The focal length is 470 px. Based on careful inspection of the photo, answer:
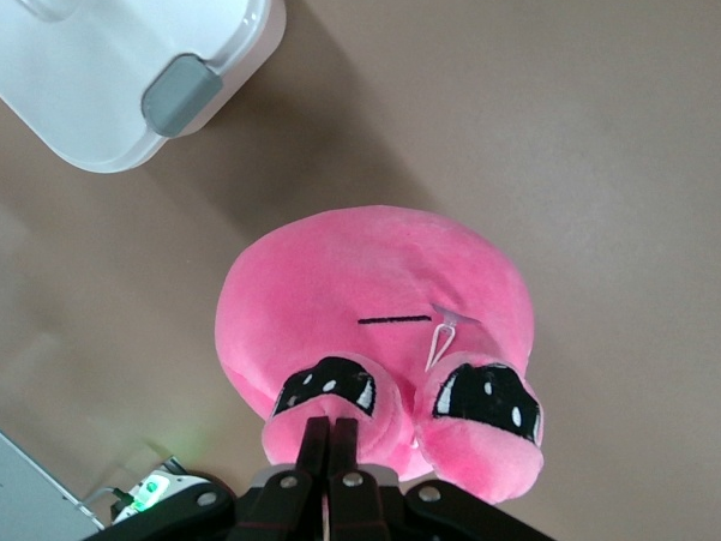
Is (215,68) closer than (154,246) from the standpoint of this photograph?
Yes

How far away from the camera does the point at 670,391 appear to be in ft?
1.740

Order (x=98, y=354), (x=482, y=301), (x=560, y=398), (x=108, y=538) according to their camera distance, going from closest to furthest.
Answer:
(x=108, y=538), (x=482, y=301), (x=560, y=398), (x=98, y=354)

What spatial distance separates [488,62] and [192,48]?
0.276 metres

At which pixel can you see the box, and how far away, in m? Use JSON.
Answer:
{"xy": [133, 80], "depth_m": 0.357}

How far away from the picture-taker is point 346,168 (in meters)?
0.507

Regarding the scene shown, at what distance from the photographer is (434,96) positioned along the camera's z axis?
0.471 meters

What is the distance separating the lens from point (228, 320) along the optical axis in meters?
0.230

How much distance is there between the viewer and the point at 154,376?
63.6cm

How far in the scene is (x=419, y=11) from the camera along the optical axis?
1.470ft

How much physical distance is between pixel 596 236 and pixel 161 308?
0.527m

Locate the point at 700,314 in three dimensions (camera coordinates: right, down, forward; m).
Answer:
(0.369, 0.048, 0.497)

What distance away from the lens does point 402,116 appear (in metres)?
0.481

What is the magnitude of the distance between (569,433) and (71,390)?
0.685 meters

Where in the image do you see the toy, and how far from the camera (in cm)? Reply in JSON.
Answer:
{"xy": [371, 298], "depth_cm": 21.7}

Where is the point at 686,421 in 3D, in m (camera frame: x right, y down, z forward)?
(0.385, 0.178, 0.538)

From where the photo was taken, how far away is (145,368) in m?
0.635

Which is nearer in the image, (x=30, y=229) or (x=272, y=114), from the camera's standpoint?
(x=272, y=114)

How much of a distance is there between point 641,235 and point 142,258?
22.69 inches
